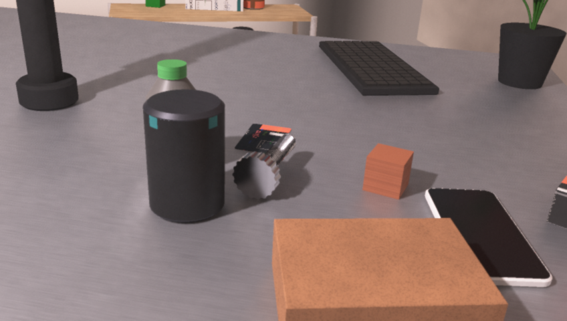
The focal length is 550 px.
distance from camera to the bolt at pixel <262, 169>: 55 cm.
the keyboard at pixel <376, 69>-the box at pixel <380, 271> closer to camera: The box.
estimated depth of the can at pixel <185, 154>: 48 cm.
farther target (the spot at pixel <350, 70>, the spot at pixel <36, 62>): The spot at pixel <350, 70>.
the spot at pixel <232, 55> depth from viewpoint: 106 cm.
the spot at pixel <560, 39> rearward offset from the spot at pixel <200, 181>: 41 cm.
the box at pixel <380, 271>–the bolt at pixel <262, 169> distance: 19 cm.
